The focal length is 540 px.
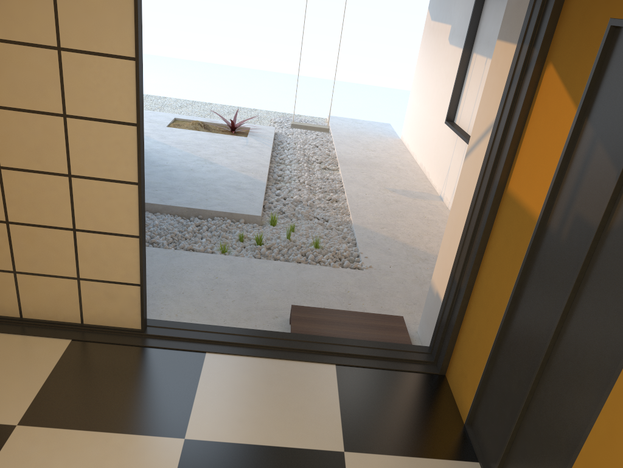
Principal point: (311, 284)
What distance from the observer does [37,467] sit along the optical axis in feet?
6.51

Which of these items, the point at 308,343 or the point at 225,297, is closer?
the point at 308,343

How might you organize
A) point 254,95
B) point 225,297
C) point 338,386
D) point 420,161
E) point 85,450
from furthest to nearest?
point 254,95 > point 420,161 > point 225,297 > point 338,386 > point 85,450

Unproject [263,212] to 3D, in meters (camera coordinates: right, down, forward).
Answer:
(-0.43, -0.65, 4.88)

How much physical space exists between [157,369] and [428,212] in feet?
11.9

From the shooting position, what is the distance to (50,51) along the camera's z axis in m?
2.13

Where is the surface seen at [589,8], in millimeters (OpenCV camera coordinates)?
(939, -934, 1816)

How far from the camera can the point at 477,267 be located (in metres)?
2.52

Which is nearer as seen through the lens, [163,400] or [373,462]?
[373,462]

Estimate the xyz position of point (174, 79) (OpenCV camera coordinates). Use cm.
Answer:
(-357, -533, 1396)

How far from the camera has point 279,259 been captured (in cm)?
410

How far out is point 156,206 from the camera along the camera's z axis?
4536 mm

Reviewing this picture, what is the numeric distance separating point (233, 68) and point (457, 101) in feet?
43.1

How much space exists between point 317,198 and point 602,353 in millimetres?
4030

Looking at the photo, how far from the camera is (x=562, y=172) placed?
1909 millimetres

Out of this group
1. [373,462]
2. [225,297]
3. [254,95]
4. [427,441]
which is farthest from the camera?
[254,95]

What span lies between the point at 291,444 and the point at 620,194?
59.8 inches

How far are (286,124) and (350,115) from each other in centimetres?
526

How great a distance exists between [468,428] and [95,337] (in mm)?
1863

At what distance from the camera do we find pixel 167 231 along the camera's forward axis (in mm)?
4184

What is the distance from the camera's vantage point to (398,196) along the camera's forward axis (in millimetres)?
5754

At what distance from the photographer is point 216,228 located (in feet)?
14.6
